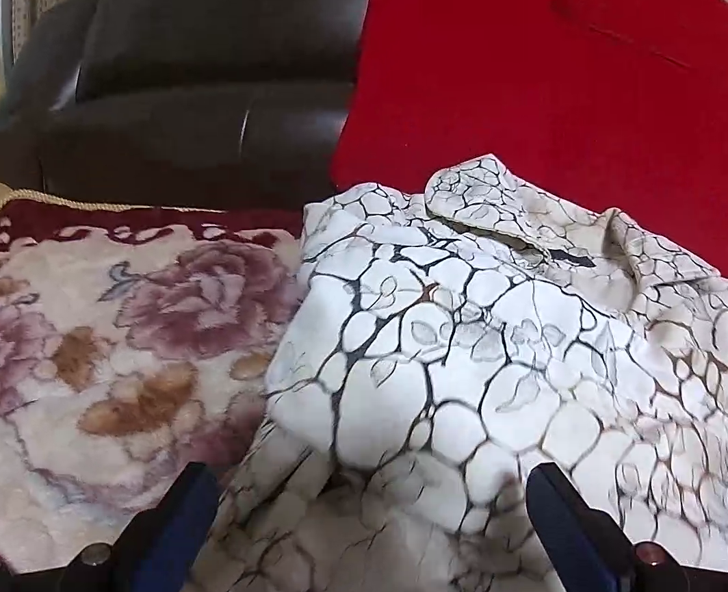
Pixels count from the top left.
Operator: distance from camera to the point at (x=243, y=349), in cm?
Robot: Looks like 23.2 cm.
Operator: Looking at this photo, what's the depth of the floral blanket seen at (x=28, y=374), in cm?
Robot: The depth is 19.7 cm.
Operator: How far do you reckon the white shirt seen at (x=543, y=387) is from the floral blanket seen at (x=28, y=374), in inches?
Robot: Looks like 11.4 in.
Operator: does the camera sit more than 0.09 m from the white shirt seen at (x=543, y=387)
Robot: Yes.
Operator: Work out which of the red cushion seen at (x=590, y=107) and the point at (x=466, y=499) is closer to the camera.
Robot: The closer one is the point at (x=466, y=499).
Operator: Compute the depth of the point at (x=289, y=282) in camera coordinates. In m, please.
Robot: Approximately 0.290 m.
